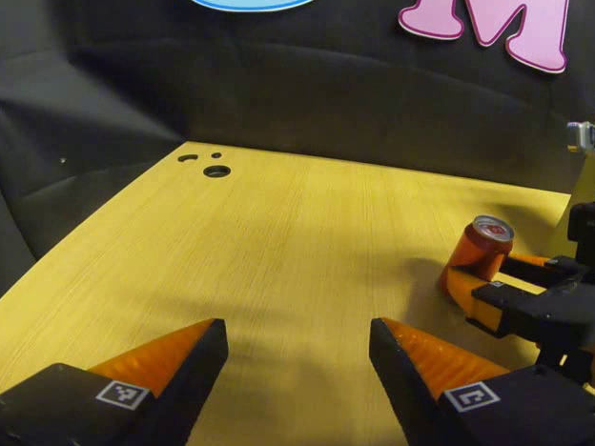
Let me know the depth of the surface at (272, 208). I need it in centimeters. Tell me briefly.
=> The surface at (272, 208) appears at a camera distance of 48.7 cm.
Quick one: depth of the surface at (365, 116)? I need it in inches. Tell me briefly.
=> The surface at (365, 116) has a depth from the camera of 20.9 in.
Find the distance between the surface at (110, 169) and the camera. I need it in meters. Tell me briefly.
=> From the viewpoint of this photo, the surface at (110, 169) is 0.594 m away.
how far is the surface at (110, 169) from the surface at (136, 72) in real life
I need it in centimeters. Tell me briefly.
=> The real-world distance between the surface at (136, 72) and the surface at (110, 169) is approximately 25.5 cm.
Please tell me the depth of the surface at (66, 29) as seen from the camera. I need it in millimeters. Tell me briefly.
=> Seen from the camera, the surface at (66, 29) lies at a depth of 371 mm.
